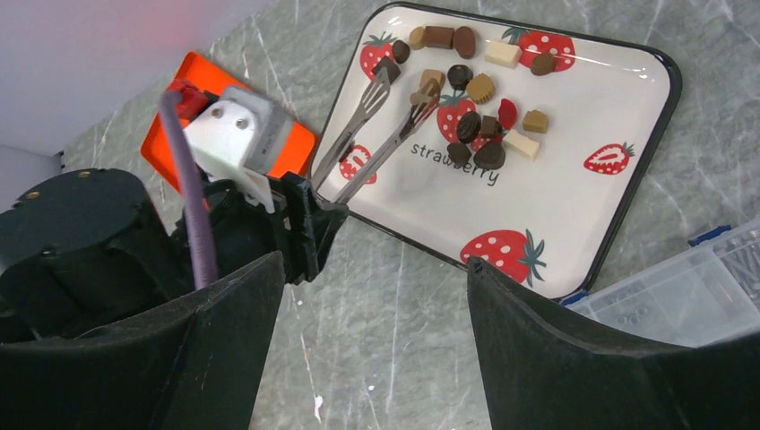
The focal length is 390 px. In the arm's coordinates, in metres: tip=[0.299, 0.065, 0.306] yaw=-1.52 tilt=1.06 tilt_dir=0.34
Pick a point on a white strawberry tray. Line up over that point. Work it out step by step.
White strawberry tray: at (574, 206)
Where the gripper would land: (505, 261)
Offset right in the image ≈ 0.069 m
Offset up in the image ≈ 0.055 m
Image right, in the arm's axes = (cos(yaw), sin(yaw)) = (cos(-1.52), sin(-1.52)) = (0.051, -0.999)
Image up, in the arm's axes = (-sin(yaw), cos(yaw)) = (0.999, 0.051)
Move = offset right × image right + offset up × image up = 0.069 × (0.051, -0.999) + 0.055 × (0.999, 0.051) = (0.058, -0.066) m
Goal = tip + move = (0.299, 0.065) + (0.058, -0.066) = (0.357, -0.001) m
Length of the move = √(0.058² + (-0.066)²) = 0.088 m
Lined up already (within 0.02 m)? 0.088 ≥ 0.02, so no
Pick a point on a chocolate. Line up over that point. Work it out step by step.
Chocolate: at (469, 125)
Where the gripper would land: (505, 261)
Offset right in the image ≈ -0.032 m
Offset up in the image ≈ 0.148 m
Image right, in the arm's axes = (cos(yaw), sin(yaw)) = (cos(-1.52), sin(-1.52)) = (0.051, -0.999)
Image up, in the arm's axes = (-sin(yaw), cos(yaw)) = (0.999, 0.051)
Move = offset right × image right + offset up × image up = -0.032 × (0.051, -0.999) + 0.148 × (0.999, 0.051) = (0.146, 0.040) m
Goal = tip + move = (0.299, 0.065) + (0.146, 0.040) = (0.445, 0.105) m
Length of the move = √(0.146² + 0.040²) = 0.151 m
Lined up already (within 0.02 m)? 0.151 ≥ 0.02, so no
